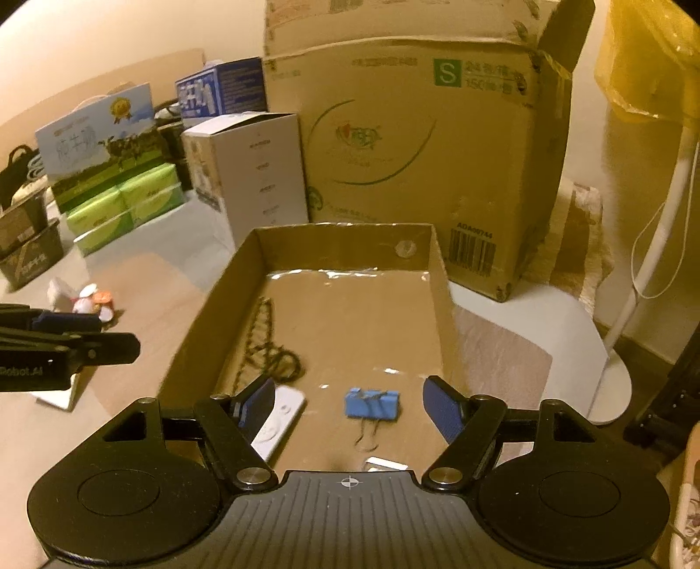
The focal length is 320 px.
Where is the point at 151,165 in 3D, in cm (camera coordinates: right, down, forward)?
(-43.4, -30.3, 58.0)

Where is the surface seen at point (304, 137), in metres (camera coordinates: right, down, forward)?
(-0.061, -0.233, 0.417)

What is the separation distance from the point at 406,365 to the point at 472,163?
0.20 meters

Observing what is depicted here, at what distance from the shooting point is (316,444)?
0.23 metres

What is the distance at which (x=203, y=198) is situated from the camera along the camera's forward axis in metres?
0.45

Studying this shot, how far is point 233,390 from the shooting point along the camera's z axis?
275mm

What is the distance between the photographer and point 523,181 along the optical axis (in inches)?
9.94

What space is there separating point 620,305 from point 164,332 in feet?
3.66

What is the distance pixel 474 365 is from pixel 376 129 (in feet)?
0.89

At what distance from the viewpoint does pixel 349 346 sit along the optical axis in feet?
1.01

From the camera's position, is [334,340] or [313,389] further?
[334,340]

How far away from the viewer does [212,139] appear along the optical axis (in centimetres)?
33.8

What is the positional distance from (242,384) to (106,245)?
0.51 meters

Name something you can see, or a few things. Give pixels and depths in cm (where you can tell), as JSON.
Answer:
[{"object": "white fan stand", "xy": [659, 232]}, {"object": "shallow cardboard tray", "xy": [439, 263], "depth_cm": 30.4}, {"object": "blue binder clip", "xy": [372, 405], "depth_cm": 24.4}]

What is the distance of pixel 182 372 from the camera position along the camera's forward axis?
22.6 centimetres

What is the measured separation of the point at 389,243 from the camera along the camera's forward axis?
14.63 inches

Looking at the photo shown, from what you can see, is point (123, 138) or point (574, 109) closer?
point (123, 138)

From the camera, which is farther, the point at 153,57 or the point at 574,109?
the point at 153,57
